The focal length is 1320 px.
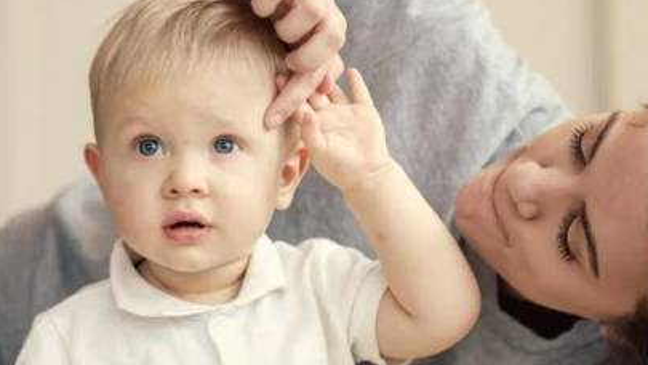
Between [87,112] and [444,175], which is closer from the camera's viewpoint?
[444,175]

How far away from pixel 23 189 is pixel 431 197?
1.08 m

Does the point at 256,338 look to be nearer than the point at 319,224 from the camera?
Yes

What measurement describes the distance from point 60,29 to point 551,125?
1032mm

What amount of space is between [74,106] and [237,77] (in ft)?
4.12

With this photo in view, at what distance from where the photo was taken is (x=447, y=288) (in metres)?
1.04

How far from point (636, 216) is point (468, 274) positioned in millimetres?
141

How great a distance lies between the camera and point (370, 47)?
133 cm

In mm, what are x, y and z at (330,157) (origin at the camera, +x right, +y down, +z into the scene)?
(5, -19, 1004)

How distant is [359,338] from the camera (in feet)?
3.48

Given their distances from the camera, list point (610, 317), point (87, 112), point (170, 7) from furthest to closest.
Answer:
point (87, 112)
point (610, 317)
point (170, 7)

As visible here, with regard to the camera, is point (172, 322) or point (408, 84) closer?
point (172, 322)

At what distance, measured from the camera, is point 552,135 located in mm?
1138

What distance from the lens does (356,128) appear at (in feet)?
3.37

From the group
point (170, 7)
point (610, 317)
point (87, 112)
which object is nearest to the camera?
point (170, 7)

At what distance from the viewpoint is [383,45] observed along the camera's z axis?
133cm

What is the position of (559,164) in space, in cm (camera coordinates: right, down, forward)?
(20, -2, 111)

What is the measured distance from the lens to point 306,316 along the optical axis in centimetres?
105

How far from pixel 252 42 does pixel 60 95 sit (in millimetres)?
1242

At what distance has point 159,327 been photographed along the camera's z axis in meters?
1.00

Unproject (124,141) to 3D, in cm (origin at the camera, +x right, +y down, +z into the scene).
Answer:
(-14, -3, 94)

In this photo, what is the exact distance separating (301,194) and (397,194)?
298 millimetres

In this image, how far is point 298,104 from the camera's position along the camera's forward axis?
973 millimetres
